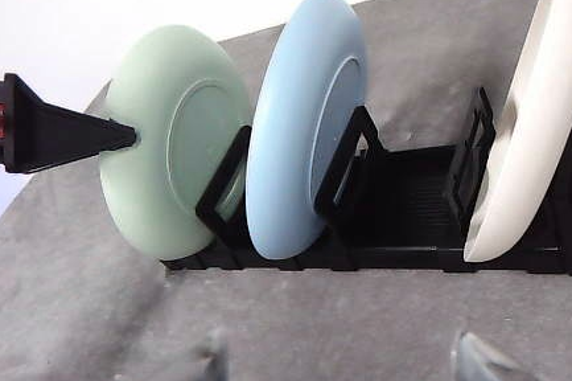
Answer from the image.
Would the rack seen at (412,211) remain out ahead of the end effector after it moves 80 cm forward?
no

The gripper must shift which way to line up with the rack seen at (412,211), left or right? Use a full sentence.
To reach the rack seen at (412,211), the hand has to go right.

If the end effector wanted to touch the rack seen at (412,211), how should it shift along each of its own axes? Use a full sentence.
The hand-frame displacement from the fingertips to the rack seen at (412,211) is 5.7 cm to the right, 8.3 cm down and 33.5 cm forward.

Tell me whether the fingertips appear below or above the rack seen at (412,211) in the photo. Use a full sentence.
The fingertips appear below the rack seen at (412,211) in the photo.

